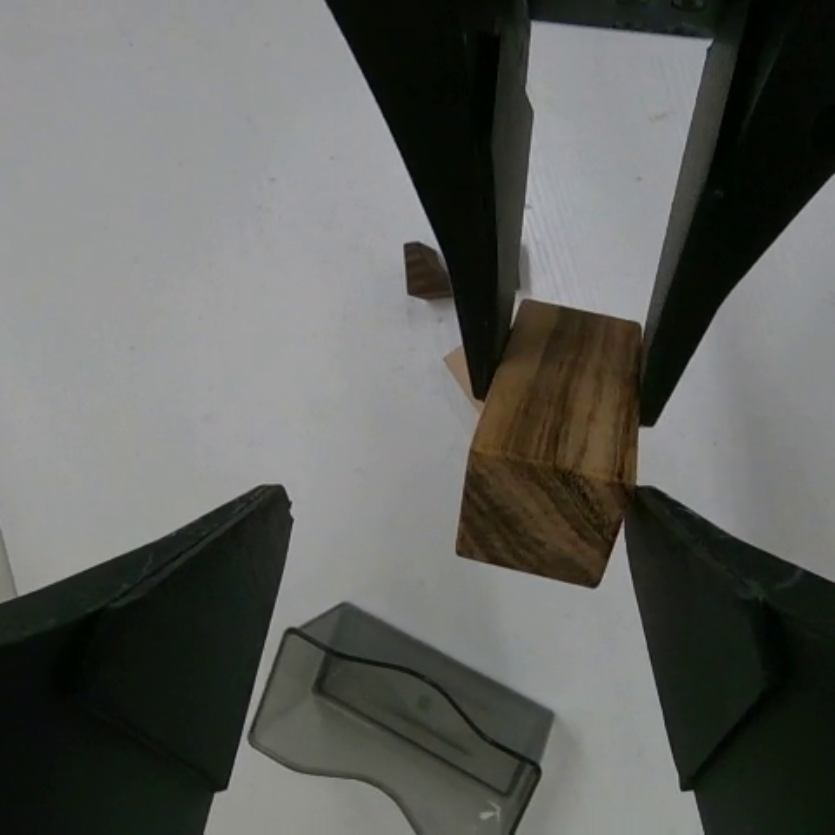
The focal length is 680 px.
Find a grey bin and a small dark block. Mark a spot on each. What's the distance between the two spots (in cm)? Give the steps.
Grey bin: at (404, 740), depth ≈ 43.9 cm
Small dark block: at (425, 270), depth ≈ 38.1 cm
Offset across the image ≈ 29.1 cm
Depth offset = 43.9 − 38.1 = 5.8 cm
Total distance = √(offset across the image² + depth offset²) = √(29.1² + 5.8²) = 29.7 cm
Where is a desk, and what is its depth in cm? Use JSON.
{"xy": [180, 261], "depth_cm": 45.8}
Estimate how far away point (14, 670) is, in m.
0.06
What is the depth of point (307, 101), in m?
0.42
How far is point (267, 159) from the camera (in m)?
0.43
